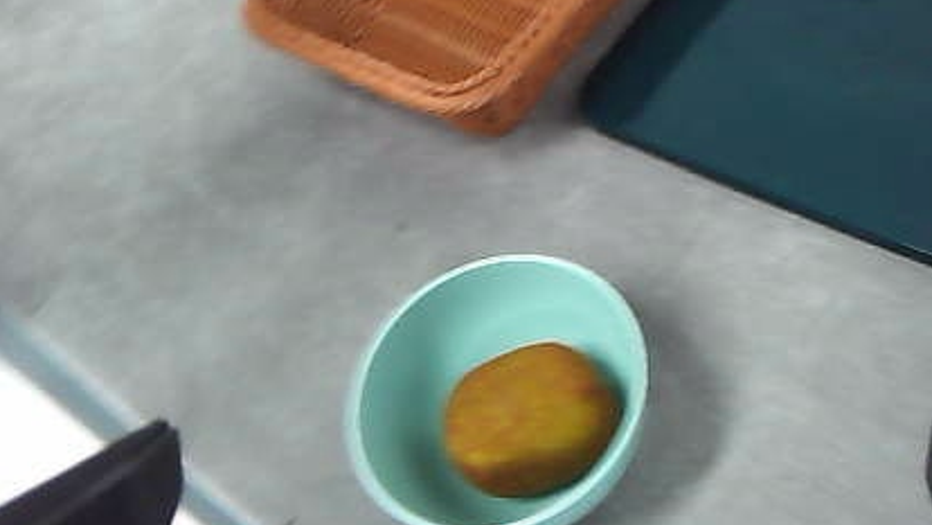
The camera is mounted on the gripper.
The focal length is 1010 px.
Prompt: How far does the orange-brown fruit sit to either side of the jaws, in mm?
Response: 9 millimetres to the left

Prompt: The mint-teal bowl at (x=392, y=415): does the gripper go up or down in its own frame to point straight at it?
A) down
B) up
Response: A

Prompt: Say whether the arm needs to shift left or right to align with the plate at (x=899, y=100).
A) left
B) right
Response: B

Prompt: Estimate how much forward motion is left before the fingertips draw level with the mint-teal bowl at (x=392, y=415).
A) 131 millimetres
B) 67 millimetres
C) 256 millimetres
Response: C

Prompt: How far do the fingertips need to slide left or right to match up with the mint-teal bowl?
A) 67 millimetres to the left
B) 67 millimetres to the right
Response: A

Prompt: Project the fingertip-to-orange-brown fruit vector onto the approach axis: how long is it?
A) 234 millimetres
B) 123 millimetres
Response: A

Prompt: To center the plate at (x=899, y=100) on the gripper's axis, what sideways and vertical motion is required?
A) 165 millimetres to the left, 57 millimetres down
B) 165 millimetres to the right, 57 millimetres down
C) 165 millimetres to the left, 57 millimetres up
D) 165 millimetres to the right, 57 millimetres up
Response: B

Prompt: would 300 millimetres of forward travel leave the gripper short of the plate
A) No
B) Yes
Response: B

